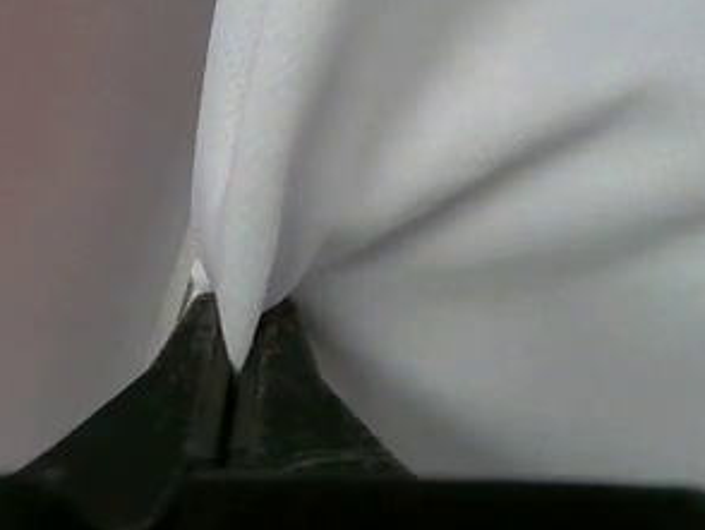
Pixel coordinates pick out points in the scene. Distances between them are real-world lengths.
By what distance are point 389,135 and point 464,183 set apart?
0.014 meters

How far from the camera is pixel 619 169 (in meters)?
0.153

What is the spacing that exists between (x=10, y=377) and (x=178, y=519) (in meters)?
0.333

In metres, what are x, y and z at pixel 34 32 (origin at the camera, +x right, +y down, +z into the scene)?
(-0.109, -0.080, 0.312)

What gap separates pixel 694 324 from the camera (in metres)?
0.167

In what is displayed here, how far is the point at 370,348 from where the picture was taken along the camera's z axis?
152mm

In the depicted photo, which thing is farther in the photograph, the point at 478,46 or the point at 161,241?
the point at 161,241

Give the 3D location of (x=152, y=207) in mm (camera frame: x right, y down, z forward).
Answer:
(-83, -24, 384)

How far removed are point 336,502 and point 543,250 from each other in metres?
0.126

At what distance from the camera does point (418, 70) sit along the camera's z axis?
0.143m

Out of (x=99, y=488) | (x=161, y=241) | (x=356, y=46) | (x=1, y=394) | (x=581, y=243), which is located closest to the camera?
(x=99, y=488)

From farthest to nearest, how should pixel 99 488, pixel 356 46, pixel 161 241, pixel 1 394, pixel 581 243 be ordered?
pixel 161 241
pixel 1 394
pixel 581 243
pixel 356 46
pixel 99 488

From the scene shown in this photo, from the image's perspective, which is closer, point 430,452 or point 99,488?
point 99,488

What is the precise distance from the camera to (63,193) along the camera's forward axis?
34.6 centimetres

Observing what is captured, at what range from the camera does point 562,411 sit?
165 mm

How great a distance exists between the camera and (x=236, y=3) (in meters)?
0.131

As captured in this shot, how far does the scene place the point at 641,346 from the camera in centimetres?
16.6

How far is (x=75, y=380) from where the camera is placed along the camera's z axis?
1.233ft

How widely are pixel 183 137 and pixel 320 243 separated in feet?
0.849

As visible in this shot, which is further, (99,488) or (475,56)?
(475,56)

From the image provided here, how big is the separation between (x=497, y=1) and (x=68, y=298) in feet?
0.850

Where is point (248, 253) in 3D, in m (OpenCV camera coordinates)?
(-0.014, -0.002, 0.130)

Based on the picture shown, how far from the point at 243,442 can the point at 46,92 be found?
0.876 ft
